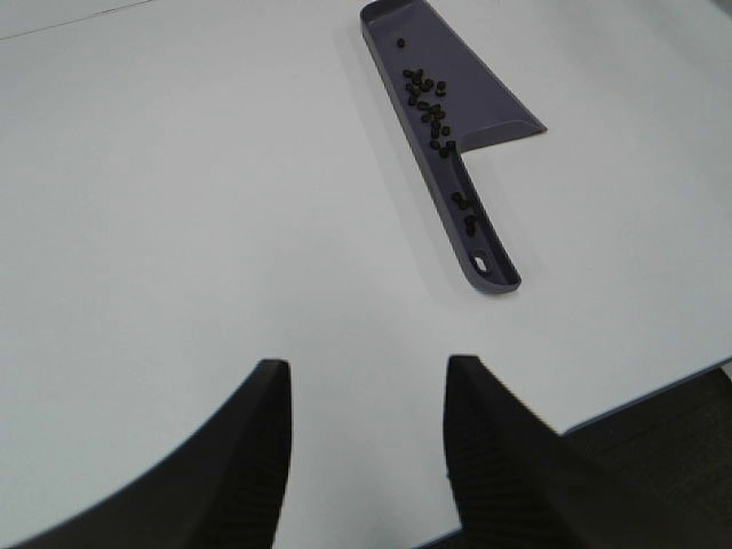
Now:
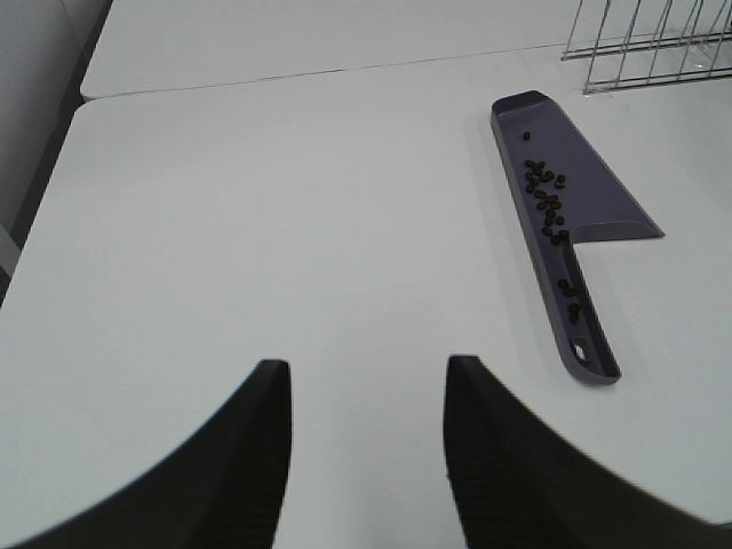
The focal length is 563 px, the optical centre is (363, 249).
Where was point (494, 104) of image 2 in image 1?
[362, 11]
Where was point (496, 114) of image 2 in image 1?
[366, 23]
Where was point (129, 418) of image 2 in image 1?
[15, 428]
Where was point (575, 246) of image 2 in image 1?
[463, 155]
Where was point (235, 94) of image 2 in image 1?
[67, 34]
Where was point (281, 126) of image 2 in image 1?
[130, 65]
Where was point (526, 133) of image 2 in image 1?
[400, 40]
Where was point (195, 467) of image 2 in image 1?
on the gripper
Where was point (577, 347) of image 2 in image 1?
[477, 259]
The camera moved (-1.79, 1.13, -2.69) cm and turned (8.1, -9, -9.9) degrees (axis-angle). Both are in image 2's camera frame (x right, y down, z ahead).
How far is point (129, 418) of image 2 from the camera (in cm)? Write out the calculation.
In image 1: (15, 428)
Lens distortion: small
With the camera's turn undone = (15, 428) rotated by (-8.1, 9, 9.9) degrees = (84, 446)
Shift in x = 84 − 129 = -45 px
Pixels from centre = 84 − 363 = -279 px
Depth = (focal length × move right − pixels from centre × move ahead) / shift = (563 × (-1.79) − (-279) × (-2.69)) / (-45) = (-1007.77 − 750.51) / (-45) = -1758.28 / (-45) = 39.1 cm
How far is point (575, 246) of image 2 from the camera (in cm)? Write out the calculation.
In image 1: (463, 155)
Lens distortion: small
With the camera's turn undone = (463, 155) rotated by (-8.1, 9, 9.9) degrees = (564, 260)
Shift in y = 260 − 246 = 14 px
Pixels from centre = 260 − 249 = 11 px
Depth = (focal length × move down − pixels from centre × move ahead) / shift = (563 × 1.13 − 11 × (-2.69)) / 14 = (636.19 − (-29.59)) / 14 = 665.78 / 14 = 47.6 cm
